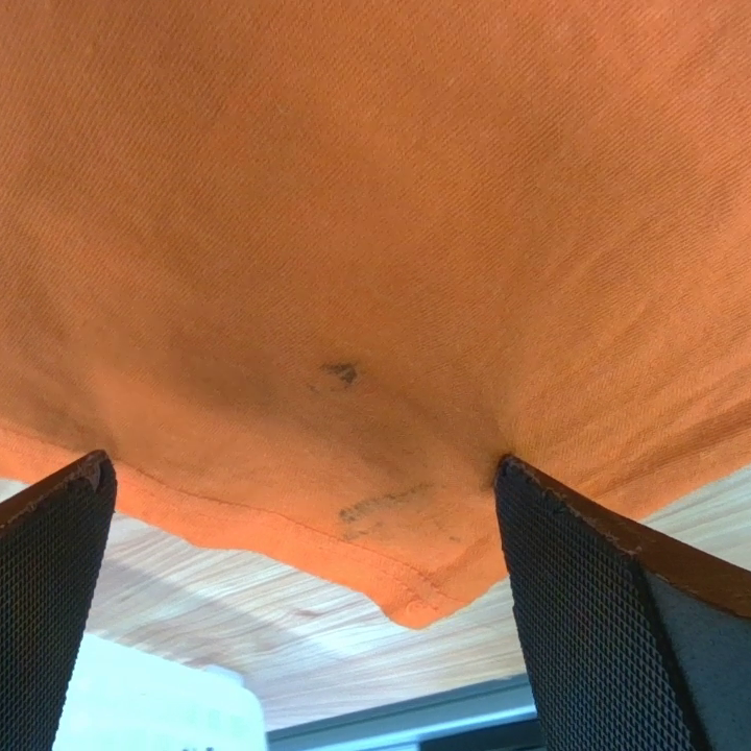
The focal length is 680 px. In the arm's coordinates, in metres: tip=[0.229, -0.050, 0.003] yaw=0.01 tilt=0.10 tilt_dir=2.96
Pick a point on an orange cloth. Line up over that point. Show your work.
Orange cloth: pixel (317, 248)
Where the gripper would land: (303, 463)
Error right in the picture: about 0.002 m
Error up in the picture: about 0.059 m
Picture right, in the arm's axes = (cos(yaw), sin(yaw)) = (cos(0.01), sin(0.01)) = (1.000, 0.010)
Picture up, in the arm's axes = (-sin(yaw), cos(yaw)) = (-0.010, 1.000)
Move = error right * picture right + error up * picture up = 0.002 * (1.000, 0.010) + 0.059 * (-0.010, 1.000) = (0.001, 0.059) m
Goal = tip + move = (0.229, -0.050) + (0.001, 0.059) = (0.230, 0.009) m
Length of the move = sqrt(0.001^2 + 0.059^2) = 0.059 m
Lined up to begin with (within 0.02 m)? 0.059 >= 0.02, so no
